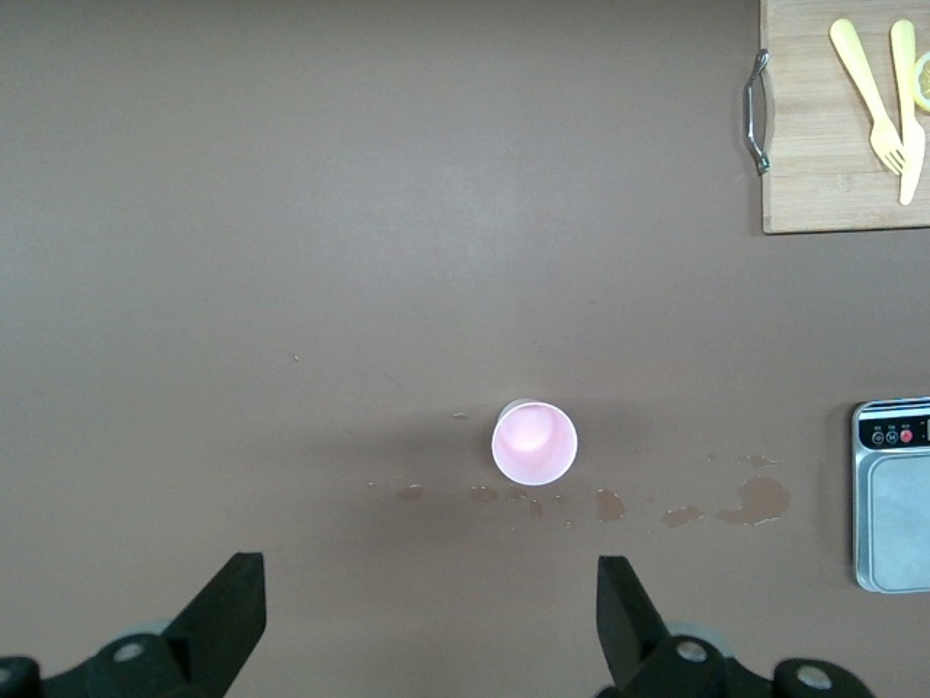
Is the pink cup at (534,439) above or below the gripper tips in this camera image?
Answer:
above
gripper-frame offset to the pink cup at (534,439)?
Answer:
right by 0.076 m / down by 0.061 m / forward by 0.413 m
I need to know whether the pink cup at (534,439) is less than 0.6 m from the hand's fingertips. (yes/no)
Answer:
yes
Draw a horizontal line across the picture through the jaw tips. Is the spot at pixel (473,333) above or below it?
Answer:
above
